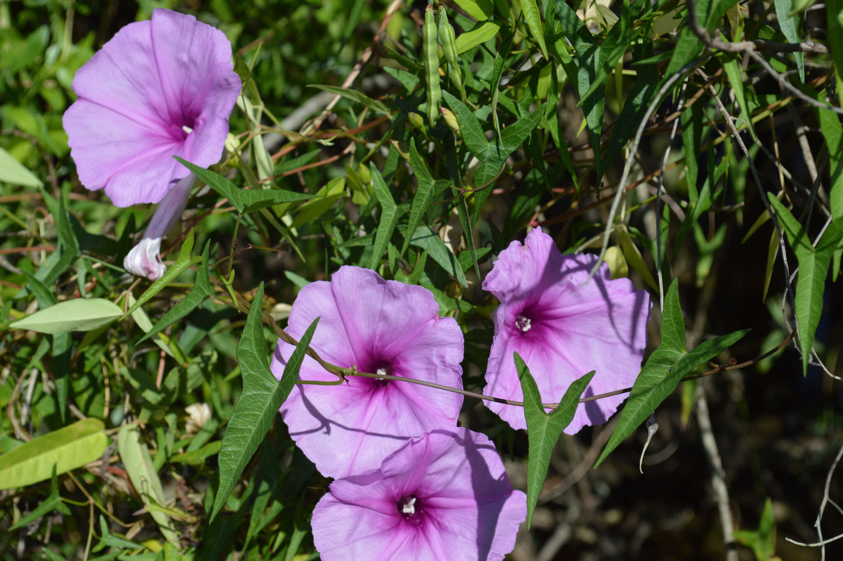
### depth of the sunlit leaf at (254, 399)
0.266 meters

### If I drew a straight line from the sunlit leaf at (254, 399) to the elongated seed capsule at (451, 52), how long would it be?
0.139 meters

### Is the camera more than 0.2 meters away from the elongated seed capsule at (451, 52)? Yes or no?
yes

### Find the distance between the vine stem at (509, 401) and the camera.
0.287 meters

### Does the camera see pixel (141, 468) from a shorter distance than pixel (397, 417)? Yes or no?
no

